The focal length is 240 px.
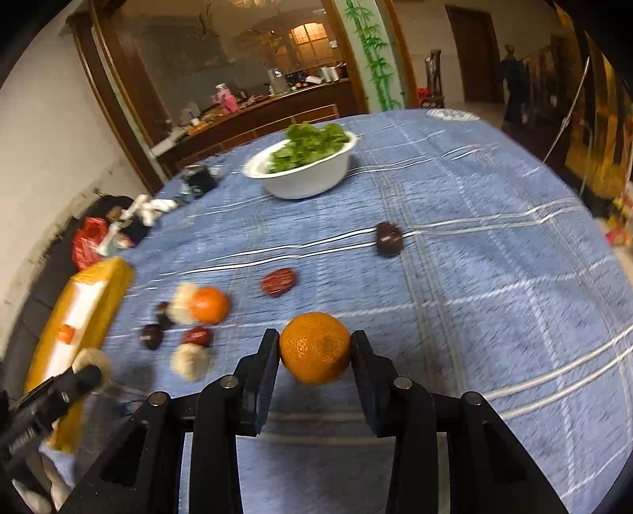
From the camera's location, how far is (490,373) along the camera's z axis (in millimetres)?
105

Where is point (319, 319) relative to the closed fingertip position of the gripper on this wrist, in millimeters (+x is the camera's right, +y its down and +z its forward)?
(2, -15, -18)

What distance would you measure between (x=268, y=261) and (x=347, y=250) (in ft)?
0.251

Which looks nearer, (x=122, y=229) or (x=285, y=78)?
(x=122, y=229)

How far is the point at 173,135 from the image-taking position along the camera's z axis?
40.88 inches

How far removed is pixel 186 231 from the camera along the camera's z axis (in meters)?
0.336

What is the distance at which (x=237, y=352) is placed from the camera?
6.76 inches

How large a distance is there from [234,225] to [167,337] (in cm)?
16.0

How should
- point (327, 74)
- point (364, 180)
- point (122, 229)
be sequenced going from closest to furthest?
point (364, 180)
point (122, 229)
point (327, 74)

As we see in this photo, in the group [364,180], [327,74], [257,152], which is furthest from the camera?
[327,74]

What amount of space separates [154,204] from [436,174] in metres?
0.486

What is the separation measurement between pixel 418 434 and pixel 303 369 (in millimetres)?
61

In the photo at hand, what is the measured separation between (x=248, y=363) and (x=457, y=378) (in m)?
0.114

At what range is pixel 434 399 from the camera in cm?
7.0

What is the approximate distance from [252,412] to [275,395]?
3.08 inches

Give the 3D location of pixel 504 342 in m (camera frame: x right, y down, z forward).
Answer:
(0.119, 0.044, 0.112)

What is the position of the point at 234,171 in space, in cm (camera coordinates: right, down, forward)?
(-16.2, -20.8, 44.9)

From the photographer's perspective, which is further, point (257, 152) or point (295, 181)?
point (257, 152)

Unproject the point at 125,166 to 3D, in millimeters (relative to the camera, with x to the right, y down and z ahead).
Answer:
(-1425, -807, 1300)

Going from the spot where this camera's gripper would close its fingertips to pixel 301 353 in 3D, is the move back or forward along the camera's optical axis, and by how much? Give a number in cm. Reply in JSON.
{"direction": "back", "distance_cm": 2.6}

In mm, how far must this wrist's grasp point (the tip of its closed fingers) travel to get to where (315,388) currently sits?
35

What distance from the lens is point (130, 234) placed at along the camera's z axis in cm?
37.6

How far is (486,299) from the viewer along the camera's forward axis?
13.6 cm

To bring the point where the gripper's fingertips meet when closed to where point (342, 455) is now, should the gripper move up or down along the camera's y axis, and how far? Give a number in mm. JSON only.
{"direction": "down", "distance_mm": 62}

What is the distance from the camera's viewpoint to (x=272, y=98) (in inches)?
35.77

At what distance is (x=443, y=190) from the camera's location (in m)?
0.222
